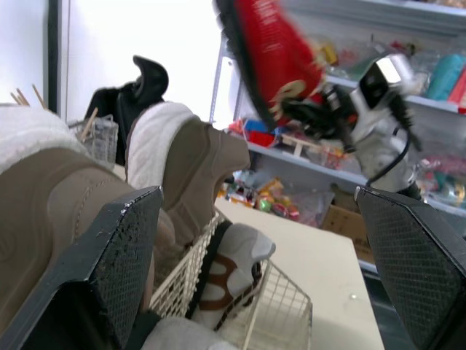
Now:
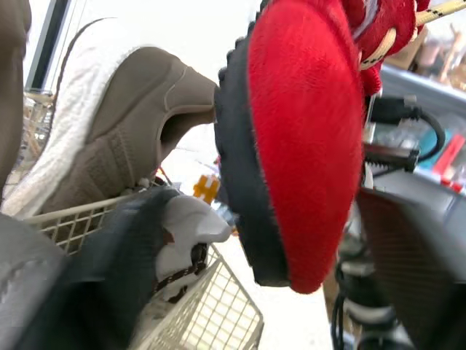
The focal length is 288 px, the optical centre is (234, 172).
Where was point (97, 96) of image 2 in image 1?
[160, 177]
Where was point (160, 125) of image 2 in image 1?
[212, 189]
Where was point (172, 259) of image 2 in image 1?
[239, 280]
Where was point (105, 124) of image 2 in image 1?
[171, 197]
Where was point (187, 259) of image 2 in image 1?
[250, 278]
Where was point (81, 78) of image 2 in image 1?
[144, 165]
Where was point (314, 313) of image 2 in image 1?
[349, 270]
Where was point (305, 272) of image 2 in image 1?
moved
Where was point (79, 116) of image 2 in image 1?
hidden
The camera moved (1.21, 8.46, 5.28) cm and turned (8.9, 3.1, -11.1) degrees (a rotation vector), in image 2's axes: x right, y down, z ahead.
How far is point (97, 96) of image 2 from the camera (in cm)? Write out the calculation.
Same point in image 1: (160, 177)
Lens distortion: small
Without the rotation = (160, 177) rotated by (-8.9, -3.1, 11.1) degrees = (138, 206)
Parallax in y = 206 − 96 = 110 px
Pixels from centre = 206 − 172 = 34 px
Depth = (focal length × move down − pixels from centre × move ahead) ÷ parallax = (288 × 8.46 − 34 × 5.28) ÷ 110 = (2436.48 − 179.52) ÷ 110 = 2256.96 ÷ 110 = 20.5 cm
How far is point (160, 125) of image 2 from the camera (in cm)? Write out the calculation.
Same point in image 1: (212, 189)
Lens distortion: small
Without the rotation = (212, 189) rotated by (-8.9, -3.1, 11.1) degrees = (188, 228)
Parallax in y = 228 − 125 = 103 px
Pixels from centre = 228 − 172 = 56 px
Depth = (focal length × move down − pixels from centre × move ahead) ÷ parallax = (288 × 8.46 − 56 × 5.28) ÷ 103 = (2436.48 − 295.68) ÷ 103 = 2140.8 ÷ 103 = 20.8 cm
